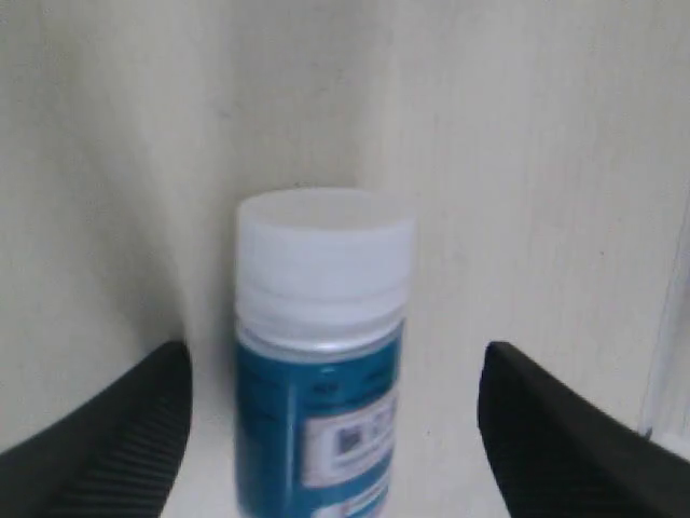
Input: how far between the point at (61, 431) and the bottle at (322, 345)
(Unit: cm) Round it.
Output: Looks like 4 centimeters.
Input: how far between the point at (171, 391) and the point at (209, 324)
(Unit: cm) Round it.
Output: Looks like 2 centimeters.
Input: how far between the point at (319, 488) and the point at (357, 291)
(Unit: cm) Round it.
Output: Looks like 4 centimeters.
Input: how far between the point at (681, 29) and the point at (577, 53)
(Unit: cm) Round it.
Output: Looks like 4 centimeters.
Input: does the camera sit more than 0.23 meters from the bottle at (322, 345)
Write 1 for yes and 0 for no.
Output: 0
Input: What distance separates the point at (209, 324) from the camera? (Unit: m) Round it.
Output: Looks like 0.12 meters.
